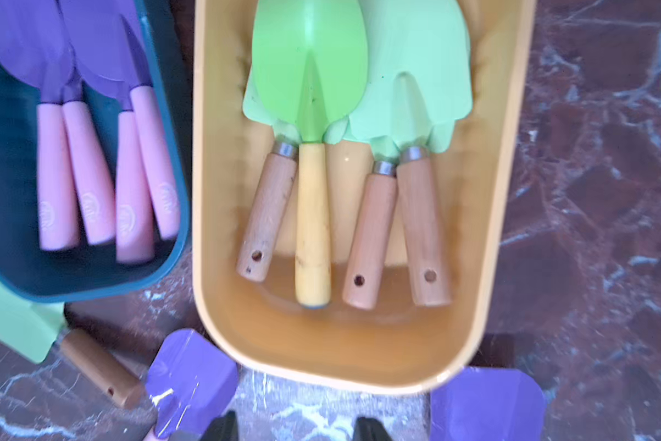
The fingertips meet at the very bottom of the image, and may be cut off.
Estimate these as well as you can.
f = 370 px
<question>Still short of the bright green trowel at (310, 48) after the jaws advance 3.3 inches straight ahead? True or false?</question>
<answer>True.</answer>
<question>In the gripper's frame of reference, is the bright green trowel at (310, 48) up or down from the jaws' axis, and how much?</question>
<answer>2.9 inches up.</answer>
